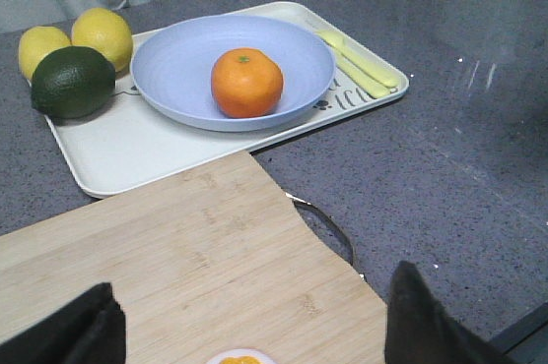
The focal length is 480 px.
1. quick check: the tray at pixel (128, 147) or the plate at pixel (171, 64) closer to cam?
the tray
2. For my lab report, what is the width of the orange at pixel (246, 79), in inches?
2.8 inches
